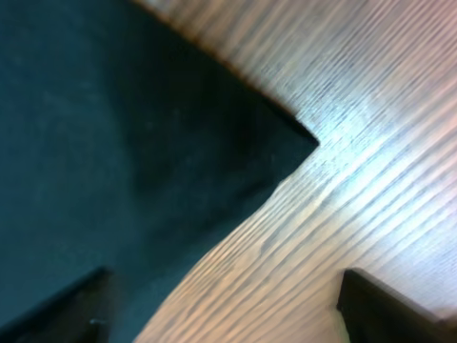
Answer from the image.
> How far are the fingers' ends from the black fabric at (109, 151) (cm)? Leave out the unit.
8.7
